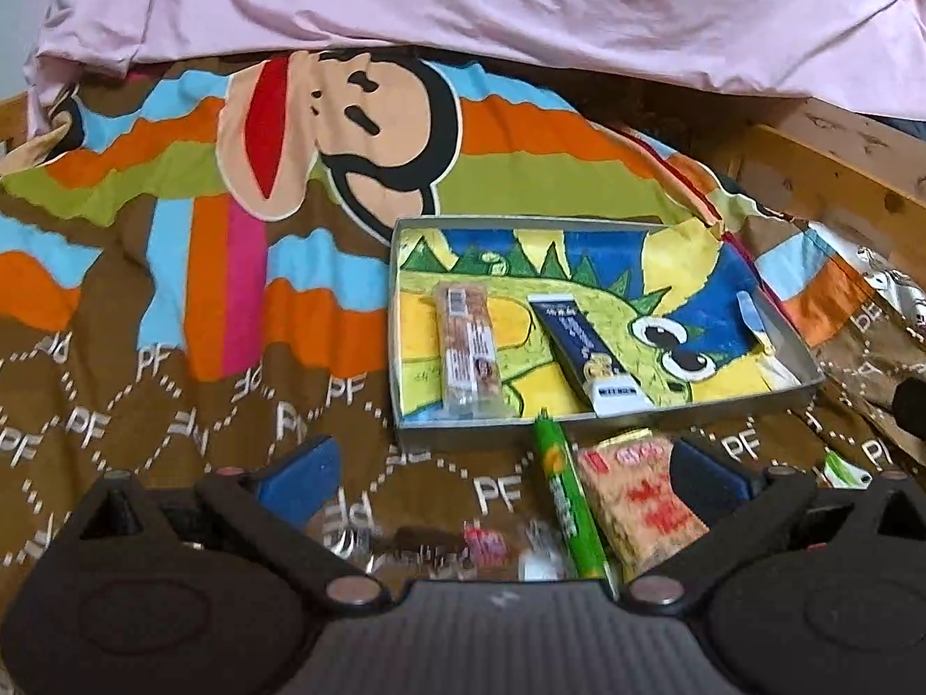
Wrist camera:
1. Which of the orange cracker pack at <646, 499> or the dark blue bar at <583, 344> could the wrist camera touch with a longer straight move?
the dark blue bar
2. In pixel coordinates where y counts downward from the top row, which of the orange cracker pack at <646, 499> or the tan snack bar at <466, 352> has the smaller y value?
the tan snack bar
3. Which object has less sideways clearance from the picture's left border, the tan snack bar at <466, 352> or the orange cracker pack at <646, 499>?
the tan snack bar
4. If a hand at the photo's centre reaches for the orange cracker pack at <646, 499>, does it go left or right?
right
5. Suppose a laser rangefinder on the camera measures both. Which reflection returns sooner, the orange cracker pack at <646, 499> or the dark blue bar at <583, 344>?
the orange cracker pack
